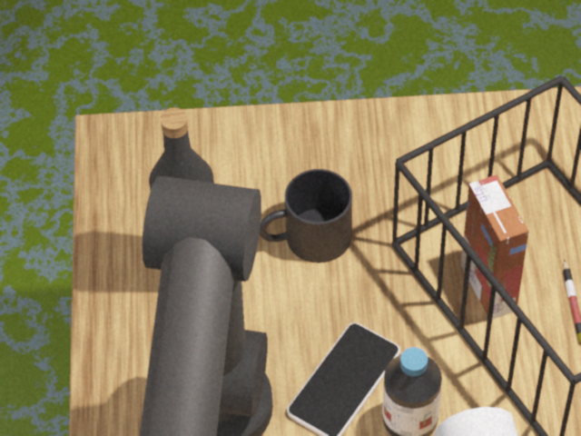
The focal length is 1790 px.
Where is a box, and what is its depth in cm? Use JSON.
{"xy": [495, 241], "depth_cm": 207.2}
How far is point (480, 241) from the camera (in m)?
2.127
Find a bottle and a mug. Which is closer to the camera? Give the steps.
Bottle: at (411, 394), depth ≈ 202.1 cm
Mug: at (315, 216), depth ≈ 228.6 cm
Comparison: 202.1 < 228.6
Answer: bottle
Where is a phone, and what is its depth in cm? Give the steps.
Position in the image: (343, 381)
Edge pixels: (319, 363), (367, 398)
Span in pixels = √((367 − 319)² + (398 − 363)²) = 59 px
Physical span ≈ 7.3 cm
Distance = focal length × physical span ÷ span in pixels = 1790 × 7.3 ÷ 59 = 221.5 cm
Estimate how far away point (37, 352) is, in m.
3.174
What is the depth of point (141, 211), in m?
2.302
